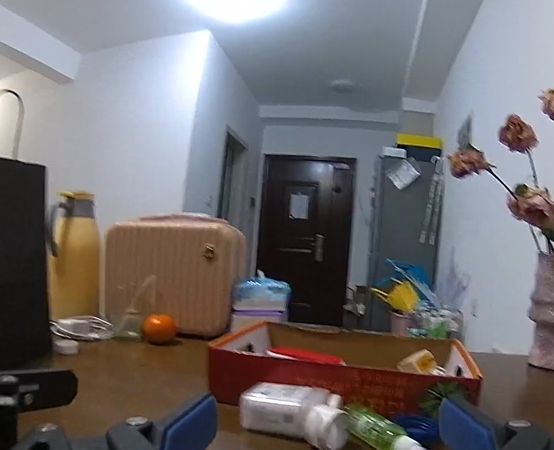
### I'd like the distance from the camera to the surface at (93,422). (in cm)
38.9

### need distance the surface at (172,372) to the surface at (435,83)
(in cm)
361.5

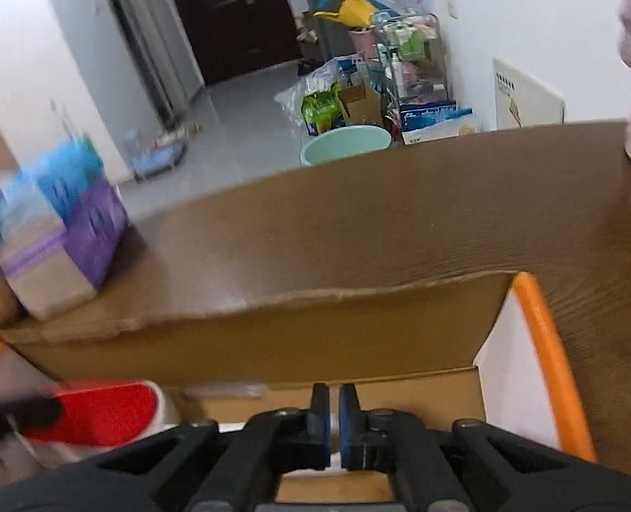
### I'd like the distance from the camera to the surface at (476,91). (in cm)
136.1

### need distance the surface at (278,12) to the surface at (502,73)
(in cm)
354.6

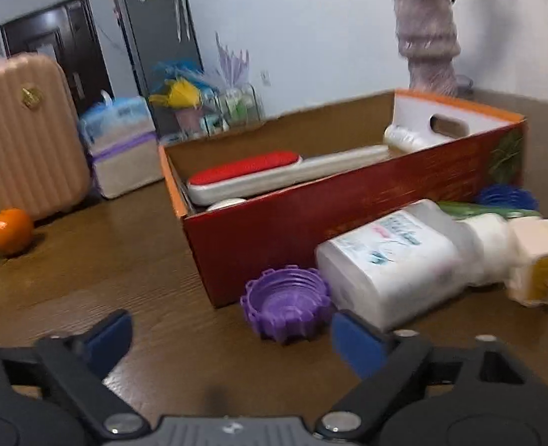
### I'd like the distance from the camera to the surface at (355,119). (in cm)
48.0

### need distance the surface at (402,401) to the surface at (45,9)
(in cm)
504.6

